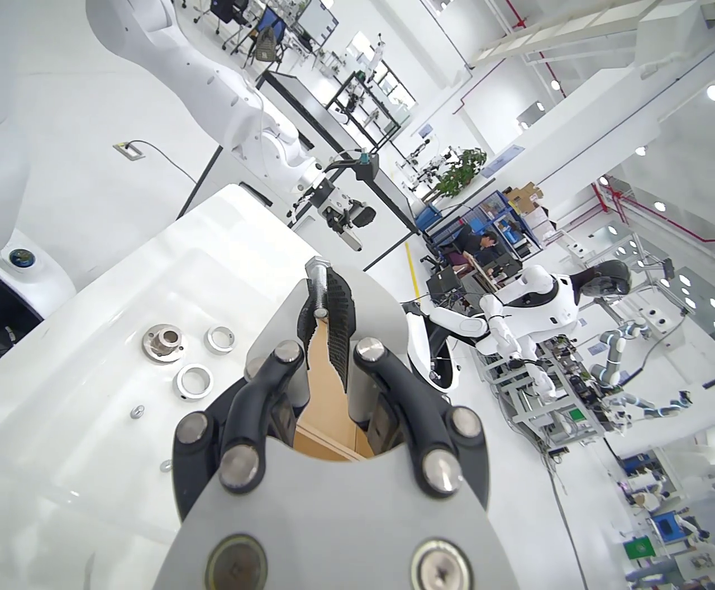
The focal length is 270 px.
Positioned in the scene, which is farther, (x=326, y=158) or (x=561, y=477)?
(x=561, y=477)

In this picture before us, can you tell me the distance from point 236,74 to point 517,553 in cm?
314.9

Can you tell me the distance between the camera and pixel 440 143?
569.2 centimetres

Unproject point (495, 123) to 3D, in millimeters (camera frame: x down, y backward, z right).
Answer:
(-3442, -5383, 3202)

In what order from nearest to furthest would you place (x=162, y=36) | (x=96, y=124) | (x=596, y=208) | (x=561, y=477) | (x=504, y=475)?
1. (x=162, y=36)
2. (x=96, y=124)
3. (x=504, y=475)
4. (x=561, y=477)
5. (x=596, y=208)

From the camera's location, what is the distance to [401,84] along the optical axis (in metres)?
5.299

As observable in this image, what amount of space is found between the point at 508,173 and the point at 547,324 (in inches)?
136.11

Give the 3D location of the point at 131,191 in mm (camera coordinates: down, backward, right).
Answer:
(-499, -1371, -1101)

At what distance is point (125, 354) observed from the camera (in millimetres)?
334

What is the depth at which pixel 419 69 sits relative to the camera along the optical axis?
206.85 inches

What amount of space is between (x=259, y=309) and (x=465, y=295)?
3979 mm

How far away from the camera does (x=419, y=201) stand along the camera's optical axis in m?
5.377

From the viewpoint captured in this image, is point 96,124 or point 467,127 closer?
point 96,124

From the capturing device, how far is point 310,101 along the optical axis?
95.6cm

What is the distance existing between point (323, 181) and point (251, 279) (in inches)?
9.72

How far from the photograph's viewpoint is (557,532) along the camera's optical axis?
246.5 cm

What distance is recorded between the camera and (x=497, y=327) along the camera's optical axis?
1.429 m

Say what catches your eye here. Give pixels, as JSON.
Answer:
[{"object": "bolt", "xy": [320, 290]}]
